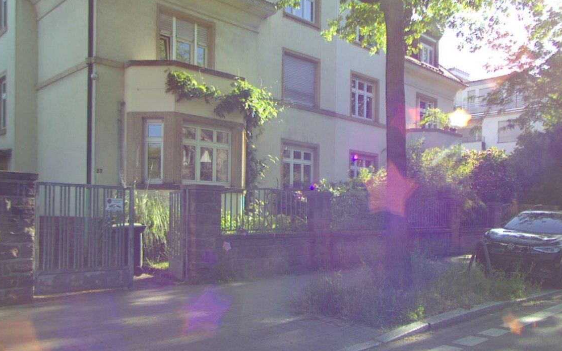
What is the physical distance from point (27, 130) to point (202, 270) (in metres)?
9.97

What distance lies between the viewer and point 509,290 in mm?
9098

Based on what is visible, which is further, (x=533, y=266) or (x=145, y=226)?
(x=145, y=226)

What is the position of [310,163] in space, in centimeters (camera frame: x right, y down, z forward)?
(114, -41, 1954)

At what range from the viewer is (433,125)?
2348cm

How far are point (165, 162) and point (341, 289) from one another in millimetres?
7264

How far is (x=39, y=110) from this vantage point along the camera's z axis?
15981mm

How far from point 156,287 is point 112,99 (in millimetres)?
6817

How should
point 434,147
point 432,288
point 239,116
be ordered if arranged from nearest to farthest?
point 432,288
point 239,116
point 434,147

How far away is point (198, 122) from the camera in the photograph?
14.0 metres

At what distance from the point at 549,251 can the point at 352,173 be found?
10.8 m

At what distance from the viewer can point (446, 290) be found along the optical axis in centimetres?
821

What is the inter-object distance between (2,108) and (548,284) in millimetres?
17272

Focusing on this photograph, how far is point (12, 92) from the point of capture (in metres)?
15.8

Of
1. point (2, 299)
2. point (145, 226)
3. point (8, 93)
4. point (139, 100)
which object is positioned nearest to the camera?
point (2, 299)

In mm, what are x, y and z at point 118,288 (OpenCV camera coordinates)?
(-2676, 1794, 8027)

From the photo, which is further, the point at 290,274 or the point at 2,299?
the point at 290,274

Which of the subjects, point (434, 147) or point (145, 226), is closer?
point (145, 226)

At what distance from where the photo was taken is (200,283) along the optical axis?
29.3 ft

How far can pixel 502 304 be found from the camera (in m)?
8.32

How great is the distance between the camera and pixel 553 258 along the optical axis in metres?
10.4

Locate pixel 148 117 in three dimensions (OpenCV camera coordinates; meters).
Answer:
(-3.57, -1.50, 13.49)

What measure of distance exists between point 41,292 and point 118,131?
6.87 meters
